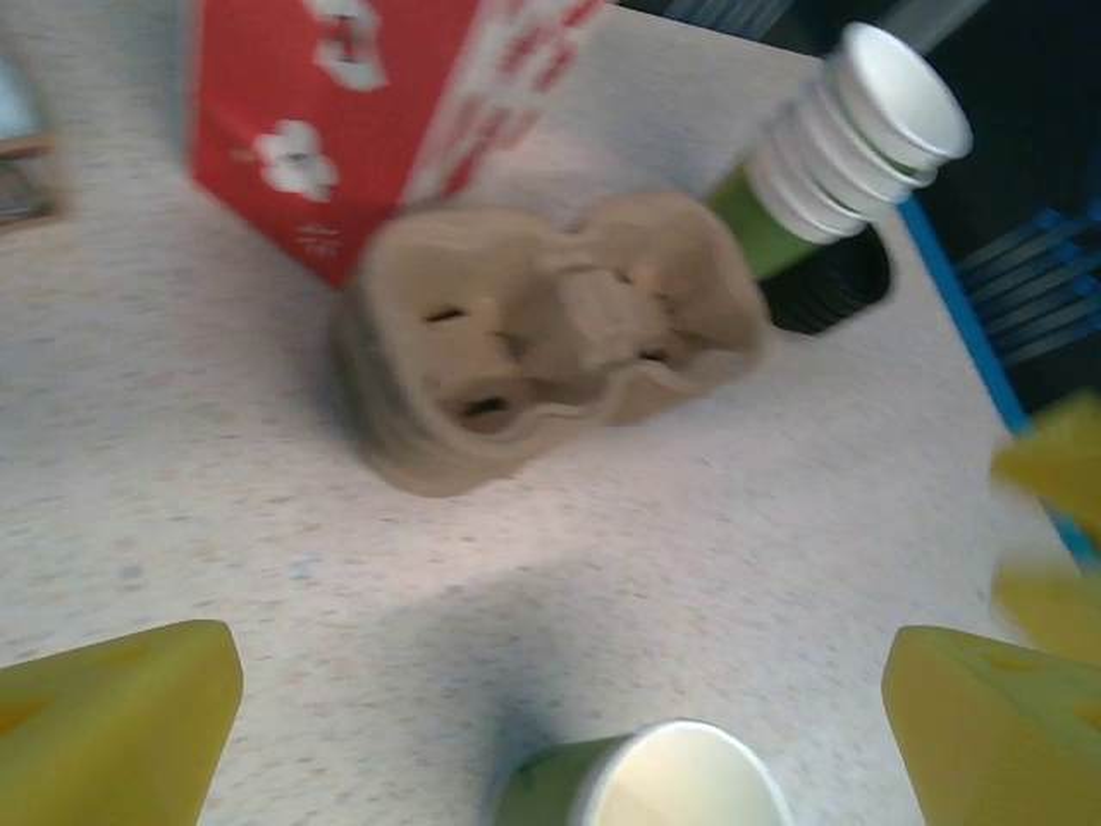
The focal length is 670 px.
| the brown pulp cup carrier at pixel [499, 334] span across | 3.9 in |
| more distant: the red-and-white paper bag or the brown pulp cup carrier at pixel [499, 334] | the brown pulp cup carrier |
| Distance (the red-and-white paper bag at pixel [346, 112], the brown pulp cup carrier at pixel [499, 334]) | 4.5 in |
